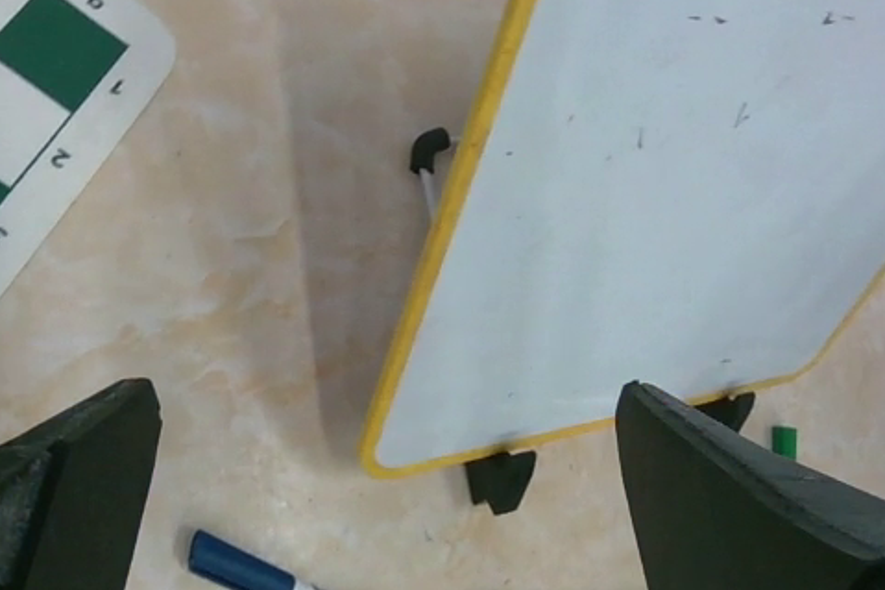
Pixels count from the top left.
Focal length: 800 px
Operator: Distance of the whiteboard at (745, 93) from the gripper fingertips (inches)? A rough figure will do.
Robot: 8
